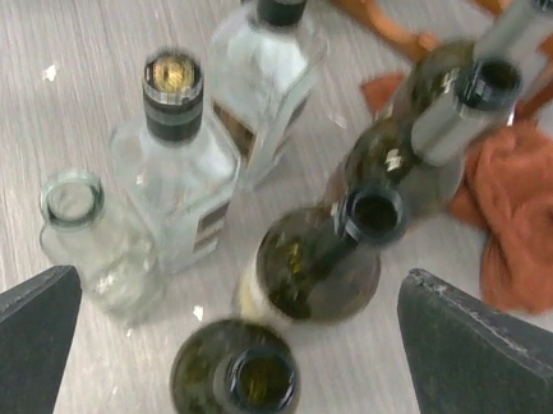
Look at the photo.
Assuming they are the same real size, which would fill more of this camera's frame, the dark bottle seen at column 408, row 151 or the wine bottle seen at column 234, row 381?
=> the wine bottle
Would the camera flash's light be stronger by the time it reached the wine bottle seen at column 234, row 381 than at the dark bottle seen at column 408, row 151?
=> yes
Were the dark bottle seen at column 408, row 151 exchanged with an item placed at the very middle of the picture, in which direction, right or left, would the dark bottle seen at column 408, row 151 be carried?
=> left
If this photo were rotated a quarter turn clockwise, would the dark bottle seen at column 408, row 151 end up below or above the wine bottle seen at column 234, row 381?
=> below
